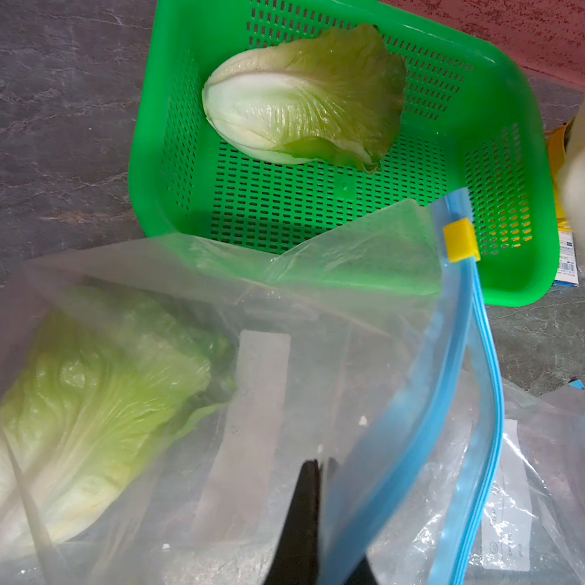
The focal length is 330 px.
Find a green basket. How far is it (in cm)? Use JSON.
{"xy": [470, 141], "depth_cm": 41.0}
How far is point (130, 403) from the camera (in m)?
0.226
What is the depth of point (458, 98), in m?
0.389
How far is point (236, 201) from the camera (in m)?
0.331
